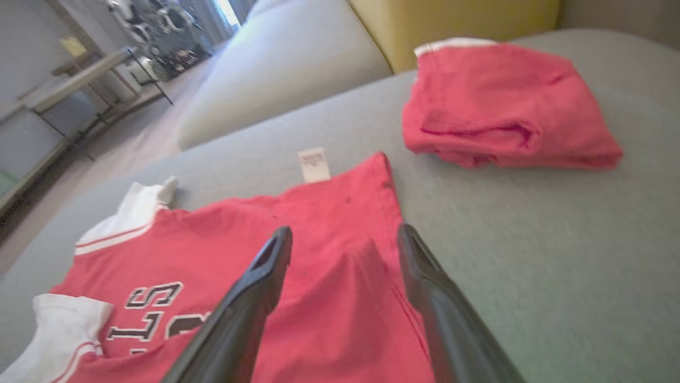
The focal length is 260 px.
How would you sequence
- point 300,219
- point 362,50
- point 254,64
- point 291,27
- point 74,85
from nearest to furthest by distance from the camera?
point 300,219
point 362,50
point 254,64
point 291,27
point 74,85

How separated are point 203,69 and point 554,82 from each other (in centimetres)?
312.6

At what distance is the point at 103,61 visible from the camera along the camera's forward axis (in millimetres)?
1751

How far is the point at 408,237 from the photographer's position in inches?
3.82

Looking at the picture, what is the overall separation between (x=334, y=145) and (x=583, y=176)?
229 mm

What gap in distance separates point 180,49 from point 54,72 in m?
1.139

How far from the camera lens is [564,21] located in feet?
1.516

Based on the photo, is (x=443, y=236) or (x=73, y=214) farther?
(x=73, y=214)

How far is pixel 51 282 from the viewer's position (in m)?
0.334

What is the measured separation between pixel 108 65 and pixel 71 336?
2.318 m

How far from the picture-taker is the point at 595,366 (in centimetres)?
13.3

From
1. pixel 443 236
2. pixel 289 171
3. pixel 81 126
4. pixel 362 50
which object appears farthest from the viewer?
pixel 81 126

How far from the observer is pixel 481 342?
0.061m

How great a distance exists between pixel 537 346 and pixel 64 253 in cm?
56.9

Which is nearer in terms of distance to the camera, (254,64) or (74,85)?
(254,64)

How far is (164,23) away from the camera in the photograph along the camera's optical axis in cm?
265.4

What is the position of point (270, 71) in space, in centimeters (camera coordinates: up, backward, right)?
(34.8, -63.8, -17.3)

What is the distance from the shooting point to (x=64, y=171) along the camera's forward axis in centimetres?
195.8

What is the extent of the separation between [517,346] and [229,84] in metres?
0.772

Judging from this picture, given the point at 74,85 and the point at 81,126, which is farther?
the point at 81,126

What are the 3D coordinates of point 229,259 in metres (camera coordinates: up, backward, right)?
(-0.044, -0.243, -0.104)

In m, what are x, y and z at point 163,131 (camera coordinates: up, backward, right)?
(0.550, -1.751, -1.203)

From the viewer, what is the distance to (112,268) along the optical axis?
29.3cm
